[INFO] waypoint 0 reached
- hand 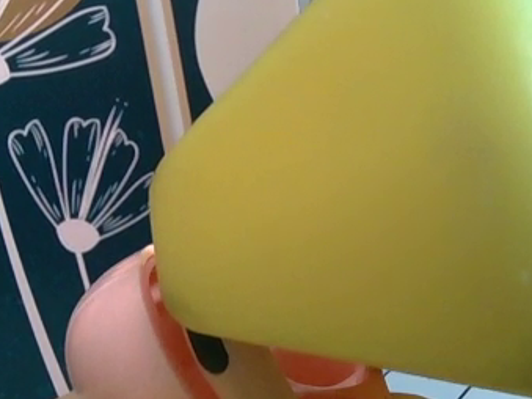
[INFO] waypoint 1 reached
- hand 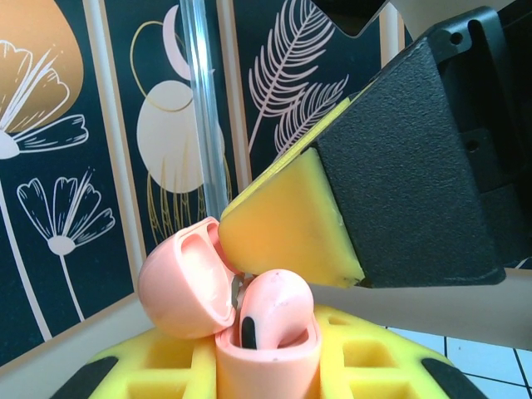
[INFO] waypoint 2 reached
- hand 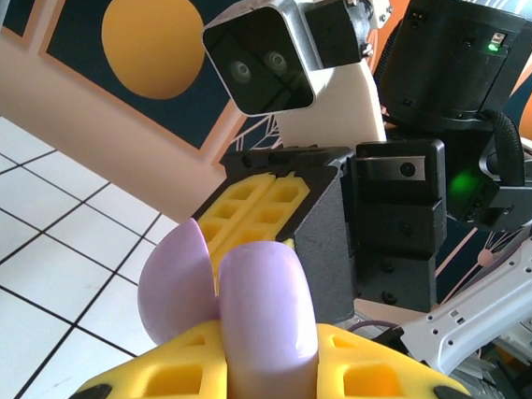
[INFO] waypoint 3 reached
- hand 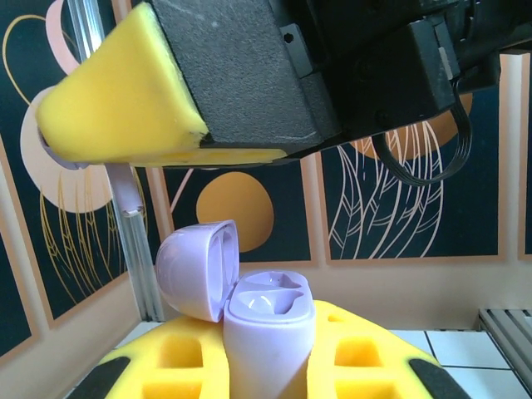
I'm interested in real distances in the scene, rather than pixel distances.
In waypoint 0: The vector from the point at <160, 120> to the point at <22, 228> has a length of 0.18 m.
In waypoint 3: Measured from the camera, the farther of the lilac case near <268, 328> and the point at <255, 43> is the point at <255, 43>.
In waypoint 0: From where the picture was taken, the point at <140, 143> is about 0.62 m away.
